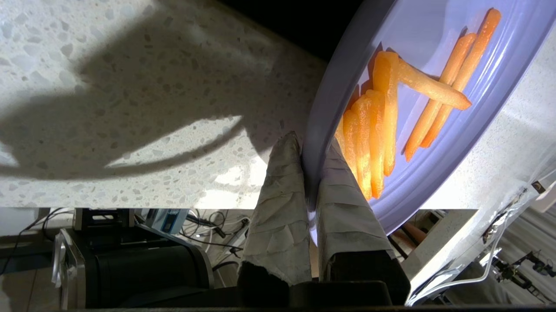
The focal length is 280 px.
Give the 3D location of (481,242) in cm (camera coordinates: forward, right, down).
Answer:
(76.8, 55.6, 22.1)

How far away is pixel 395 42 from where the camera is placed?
0.148 m

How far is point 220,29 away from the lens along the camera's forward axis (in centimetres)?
10.7

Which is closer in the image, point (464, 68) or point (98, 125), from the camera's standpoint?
point (98, 125)

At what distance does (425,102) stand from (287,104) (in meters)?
0.107

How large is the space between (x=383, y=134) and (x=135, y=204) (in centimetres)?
13.2

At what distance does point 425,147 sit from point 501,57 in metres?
0.077

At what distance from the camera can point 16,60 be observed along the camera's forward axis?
8.2 centimetres

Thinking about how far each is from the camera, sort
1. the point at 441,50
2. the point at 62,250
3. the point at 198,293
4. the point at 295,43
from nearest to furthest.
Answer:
the point at 295,43 → the point at 441,50 → the point at 198,293 → the point at 62,250

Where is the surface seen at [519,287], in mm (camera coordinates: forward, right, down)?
(2583, 2224, 1166)

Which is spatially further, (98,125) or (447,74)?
(447,74)

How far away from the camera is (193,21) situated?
0.330 ft

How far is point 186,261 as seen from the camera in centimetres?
42.9

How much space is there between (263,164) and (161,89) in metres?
0.070

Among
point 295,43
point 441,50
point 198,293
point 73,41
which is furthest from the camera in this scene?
point 198,293

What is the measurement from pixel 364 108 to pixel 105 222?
29.53 inches

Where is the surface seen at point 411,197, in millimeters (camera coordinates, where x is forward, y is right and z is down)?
(236, 111, 30)

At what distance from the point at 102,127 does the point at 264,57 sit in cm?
7.1

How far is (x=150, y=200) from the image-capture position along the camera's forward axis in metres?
0.138

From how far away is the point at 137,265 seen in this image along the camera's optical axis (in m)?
0.392

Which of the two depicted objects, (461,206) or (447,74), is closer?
(447,74)

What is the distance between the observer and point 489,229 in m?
0.710

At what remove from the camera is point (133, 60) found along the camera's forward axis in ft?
0.325
